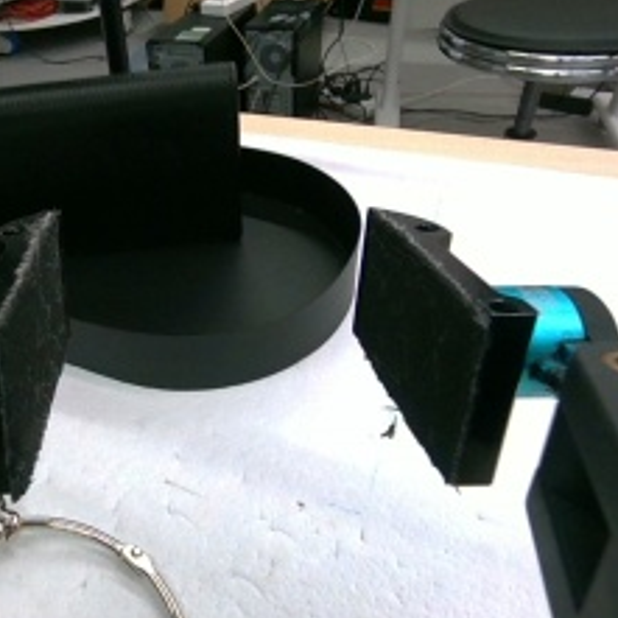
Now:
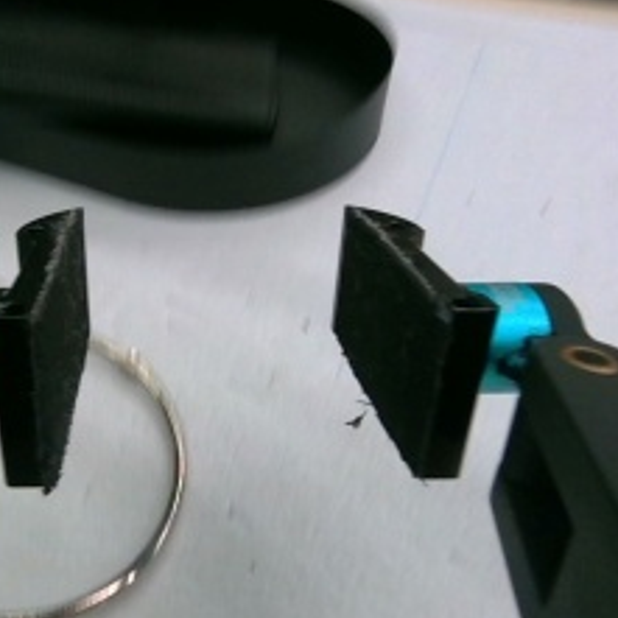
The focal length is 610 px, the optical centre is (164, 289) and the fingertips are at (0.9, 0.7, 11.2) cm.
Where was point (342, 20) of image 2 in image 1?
[314, 183]
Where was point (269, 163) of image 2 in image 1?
[246, 340]
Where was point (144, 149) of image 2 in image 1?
[129, 336]
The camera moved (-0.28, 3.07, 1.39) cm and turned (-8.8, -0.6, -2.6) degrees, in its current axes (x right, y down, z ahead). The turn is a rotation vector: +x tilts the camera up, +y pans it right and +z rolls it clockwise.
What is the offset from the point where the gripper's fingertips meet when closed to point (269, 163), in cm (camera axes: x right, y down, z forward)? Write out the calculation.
Same point in image 1: (246, 340)
Lens distortion: small
With the camera's turn undone = (246, 340) rotated by (8.8, 0.6, 2.6) degrees = (252, 250)
Shift in y = 250 − 163 = 87 px
Pixels from centre = 250 − 289 = -39 px
Depth = (focal length × move down − pixels from centre × move ahead) / shift = (610 × 3.07 − (-39) × 1.39) / 87 = (1872.7 − (-54.21)) / 87 = 1926.91 / 87 = 22.1 cm
Right of the camera = (x − centre x) × depth / focal length = (269 − 164) × 22.1 / 610 = 3.8 cm
Down from the camera = (y − centre y) × depth / focal length = (163 − 289) × 22.1 / 610 = -4.6 cm
Offset = (right, down, depth) − fingertips = (3.8, -4.6, 22.1) − (0.9, 0.7, 11.2) = (2.9, -5.3, 10.9) cm
Between the fingers? no
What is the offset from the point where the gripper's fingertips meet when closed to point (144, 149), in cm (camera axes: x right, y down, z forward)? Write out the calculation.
Same point in image 1: (129, 336)
Lens distortion: small
With the camera's turn undone = (129, 336) rotated by (8.8, 0.6, 2.6) degrees = (135, 241)
Shift in y = 241 − 149 = 92 px
Pixels from centre = 241 − 289 = -48 px
Depth = (focal length × move down − pixels from centre × move ahead) / shift = (610 × 3.07 − (-48) × 1.39) / 92 = (1872.7 − (-66.72)) / 92 = 1939.42 / 92 = 21.1 cm
Right of the camera = (x − centre x) × depth / focal length = (144 − 164) × 21.1 / 610 = -0.7 cm
Down from the camera = (y − centre y) × depth / focal length = (149 − 289) × 21.1 / 610 = -4.8 cm
Offset = (right, down, depth) − fingertips = (-0.7, -4.8, 21.1) − (0.9, 0.7, 11.2) = (-1.6, -5.5, 9.9) cm
Between the fingers? no
